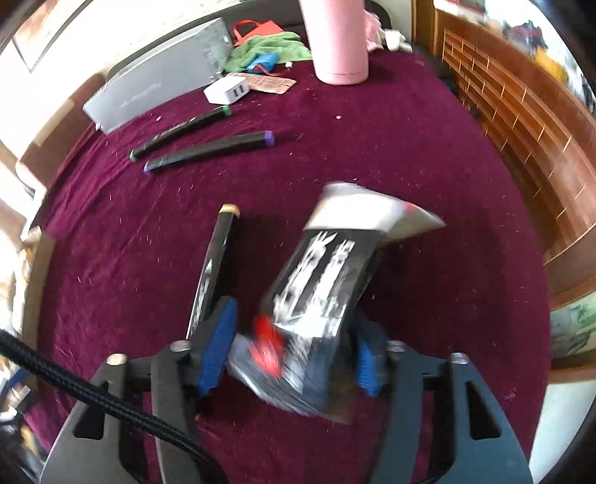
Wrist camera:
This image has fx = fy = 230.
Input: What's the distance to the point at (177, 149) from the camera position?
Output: Roughly 22.7 centimeters
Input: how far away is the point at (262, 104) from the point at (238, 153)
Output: Roughly 8.5 centimeters
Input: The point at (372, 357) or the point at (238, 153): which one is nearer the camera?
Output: The point at (372, 357)
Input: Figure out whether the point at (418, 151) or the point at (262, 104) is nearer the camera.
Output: The point at (418, 151)
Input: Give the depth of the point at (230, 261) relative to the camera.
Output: Roughly 15.2 centimeters
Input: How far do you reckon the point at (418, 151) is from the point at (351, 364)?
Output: Roughly 16.7 centimeters
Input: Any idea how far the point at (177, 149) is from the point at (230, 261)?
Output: Roughly 16.8 centimeters
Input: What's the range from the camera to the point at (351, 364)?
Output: Roughly 8.8 centimeters
